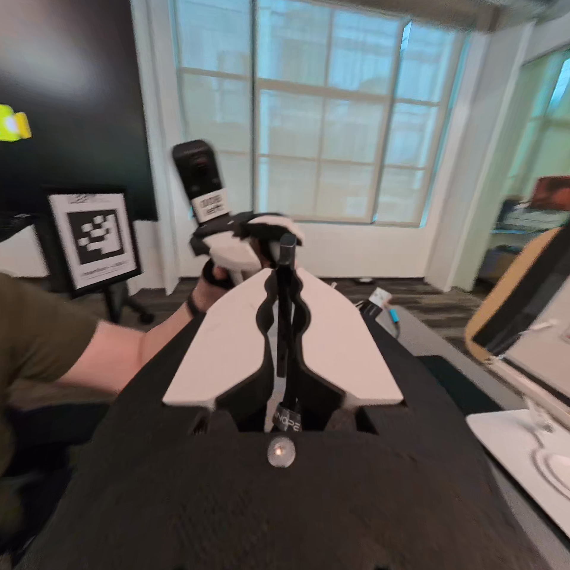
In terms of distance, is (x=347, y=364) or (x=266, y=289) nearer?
(x=347, y=364)

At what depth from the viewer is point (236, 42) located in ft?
7.481

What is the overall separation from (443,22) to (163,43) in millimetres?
2751

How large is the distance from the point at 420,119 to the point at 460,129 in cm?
49.0

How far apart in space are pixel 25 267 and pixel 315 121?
3333 millimetres

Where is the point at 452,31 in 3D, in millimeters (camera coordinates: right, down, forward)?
(1774, -2689, 2532)

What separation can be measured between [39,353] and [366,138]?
10.835ft

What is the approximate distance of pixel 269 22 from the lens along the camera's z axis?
2.268m

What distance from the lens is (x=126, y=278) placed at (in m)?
0.848

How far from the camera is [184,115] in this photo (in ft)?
7.934

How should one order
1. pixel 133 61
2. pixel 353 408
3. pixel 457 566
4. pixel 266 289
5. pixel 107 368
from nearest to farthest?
pixel 457 566 < pixel 353 408 < pixel 266 289 < pixel 107 368 < pixel 133 61

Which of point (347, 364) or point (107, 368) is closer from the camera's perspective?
point (347, 364)

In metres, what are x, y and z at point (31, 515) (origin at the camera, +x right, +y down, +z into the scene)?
(-0.384, 0.350, 0.363)

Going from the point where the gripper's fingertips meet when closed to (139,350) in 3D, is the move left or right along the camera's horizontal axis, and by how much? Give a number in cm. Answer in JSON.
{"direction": "left", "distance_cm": 24.8}

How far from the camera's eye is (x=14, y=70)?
990mm

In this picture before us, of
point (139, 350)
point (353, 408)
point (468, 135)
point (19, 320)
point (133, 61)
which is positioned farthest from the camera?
point (468, 135)

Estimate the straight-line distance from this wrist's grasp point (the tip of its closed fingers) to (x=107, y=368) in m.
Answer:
0.389

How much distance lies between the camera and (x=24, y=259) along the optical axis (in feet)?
7.668

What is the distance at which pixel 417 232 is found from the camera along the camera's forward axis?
3206 mm

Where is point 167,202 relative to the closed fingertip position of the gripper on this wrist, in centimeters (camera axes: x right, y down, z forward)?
(-122.2, -84.9, 234.7)

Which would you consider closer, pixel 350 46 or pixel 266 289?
pixel 266 289

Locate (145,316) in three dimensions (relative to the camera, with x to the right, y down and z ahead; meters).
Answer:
(-1.135, 0.254, 1.939)

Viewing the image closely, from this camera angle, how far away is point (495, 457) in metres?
0.364

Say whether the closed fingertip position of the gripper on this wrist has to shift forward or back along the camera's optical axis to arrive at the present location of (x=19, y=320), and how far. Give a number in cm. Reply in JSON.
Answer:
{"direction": "forward", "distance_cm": 16.9}

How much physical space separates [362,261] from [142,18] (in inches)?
124.47

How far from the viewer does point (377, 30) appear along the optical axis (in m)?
2.430
